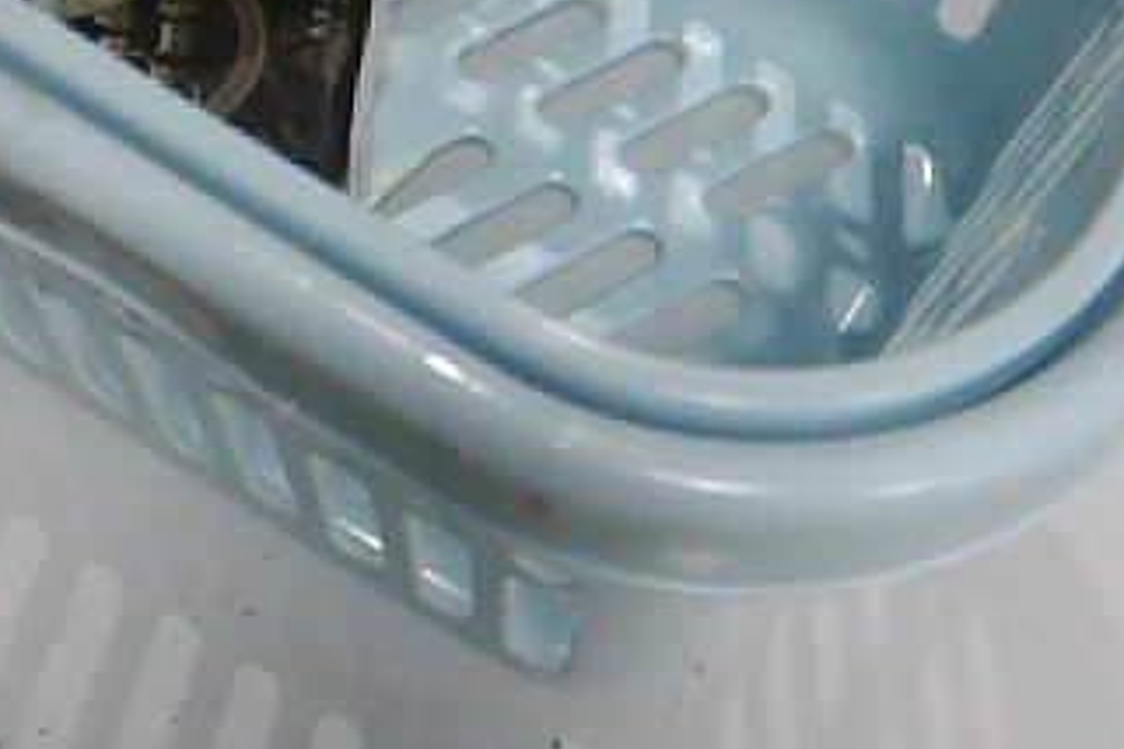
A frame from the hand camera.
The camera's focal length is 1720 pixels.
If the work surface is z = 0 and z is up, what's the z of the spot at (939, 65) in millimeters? roughly 21 millimeters
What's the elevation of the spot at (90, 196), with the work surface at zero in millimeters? roughly 186 millimeters
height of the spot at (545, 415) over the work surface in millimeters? roughly 188 millimeters
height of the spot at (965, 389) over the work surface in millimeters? roughly 187 millimeters
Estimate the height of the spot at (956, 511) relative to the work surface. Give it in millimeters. roughly 184 millimeters
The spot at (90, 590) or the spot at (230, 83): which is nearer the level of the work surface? the spot at (90, 590)
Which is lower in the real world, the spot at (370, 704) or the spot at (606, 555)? the spot at (370, 704)
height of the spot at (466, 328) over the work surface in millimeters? roughly 187 millimeters
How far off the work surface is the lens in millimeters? roughly 336 millimeters
